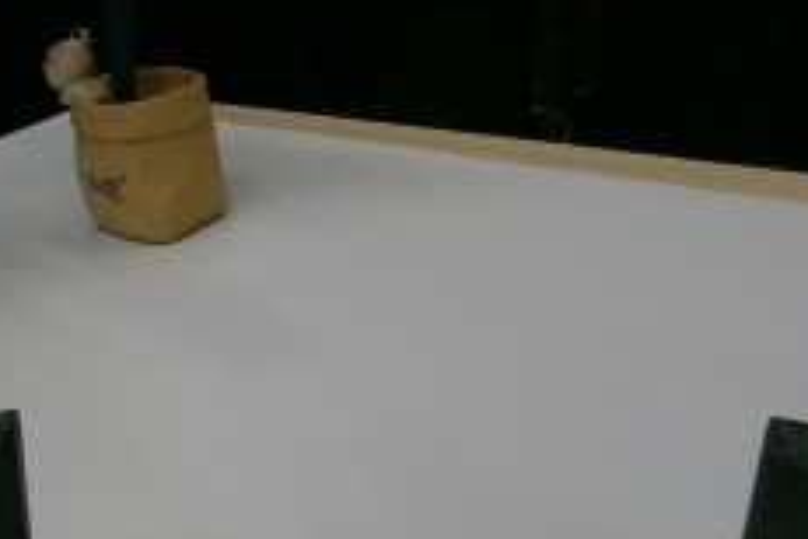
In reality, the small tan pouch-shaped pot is 7.4 cm wide.
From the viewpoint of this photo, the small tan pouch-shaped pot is 39.9 cm away.
